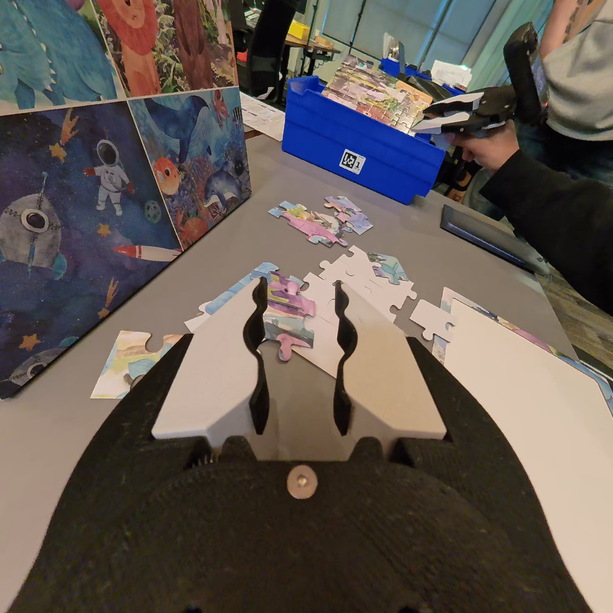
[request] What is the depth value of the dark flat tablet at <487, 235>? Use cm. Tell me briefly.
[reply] Somewhere near 48.7 centimetres.
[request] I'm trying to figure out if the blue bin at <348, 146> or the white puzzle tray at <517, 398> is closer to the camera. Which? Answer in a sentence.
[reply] I'd say the white puzzle tray.
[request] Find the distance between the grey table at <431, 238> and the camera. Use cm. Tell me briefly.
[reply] Roughly 42.8 centimetres.
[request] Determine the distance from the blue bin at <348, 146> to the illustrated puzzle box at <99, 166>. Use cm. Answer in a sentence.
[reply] That's roughly 40.6 centimetres.
